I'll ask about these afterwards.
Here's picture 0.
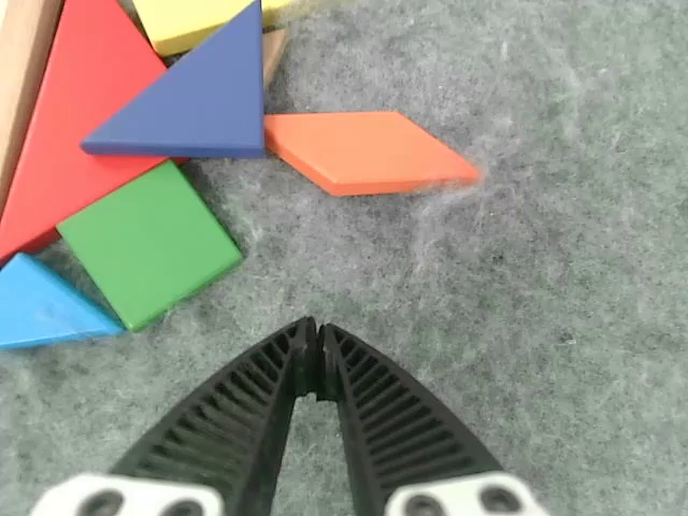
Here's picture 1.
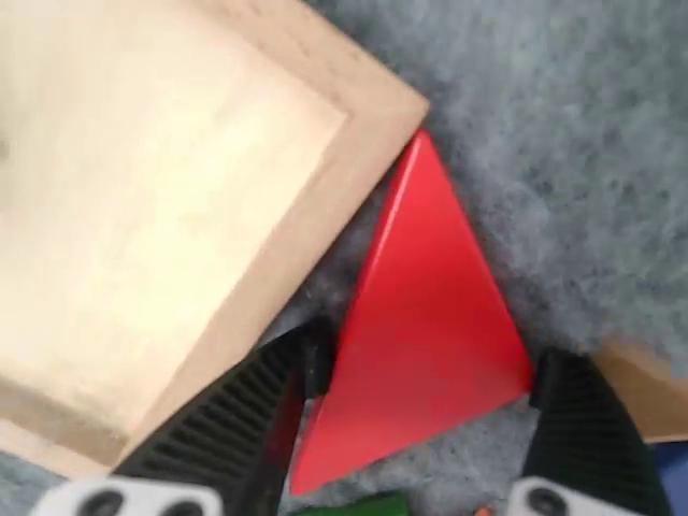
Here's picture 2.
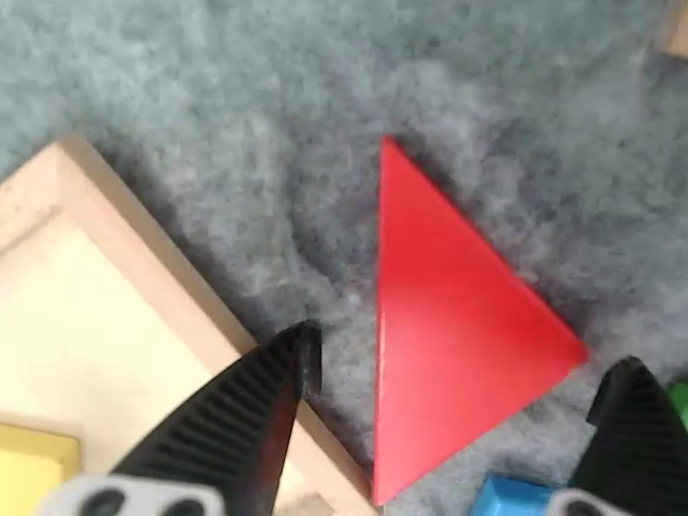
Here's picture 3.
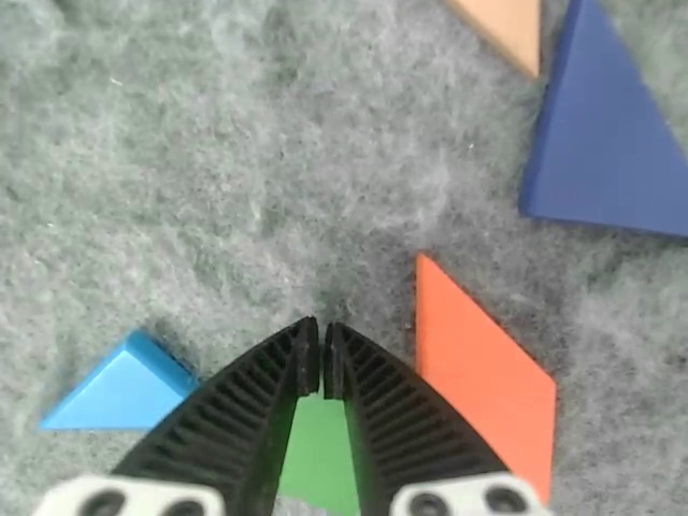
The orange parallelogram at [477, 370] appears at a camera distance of 4.7 inches.
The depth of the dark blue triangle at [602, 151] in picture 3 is 4.2 inches.
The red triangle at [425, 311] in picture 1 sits 4.1 inches from the camera.
